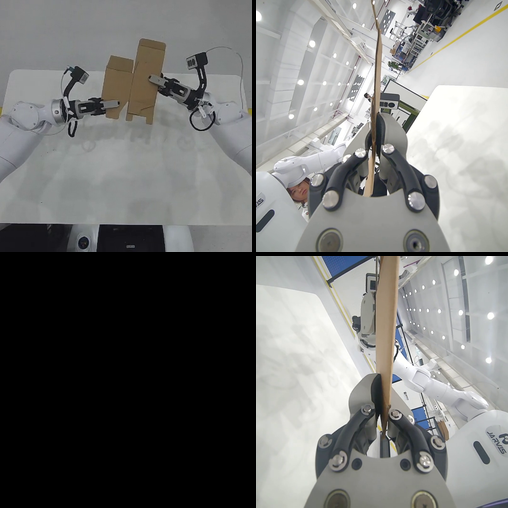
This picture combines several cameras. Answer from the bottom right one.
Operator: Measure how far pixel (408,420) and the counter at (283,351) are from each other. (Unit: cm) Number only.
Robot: 32.2
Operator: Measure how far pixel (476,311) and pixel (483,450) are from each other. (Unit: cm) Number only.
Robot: 508.5
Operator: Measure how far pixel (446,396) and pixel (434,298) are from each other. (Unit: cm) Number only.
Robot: 634.1
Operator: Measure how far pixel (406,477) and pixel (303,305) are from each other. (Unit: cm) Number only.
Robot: 53.2
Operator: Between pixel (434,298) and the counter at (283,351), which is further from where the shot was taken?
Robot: pixel (434,298)
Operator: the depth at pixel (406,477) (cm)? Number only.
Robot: 5.2
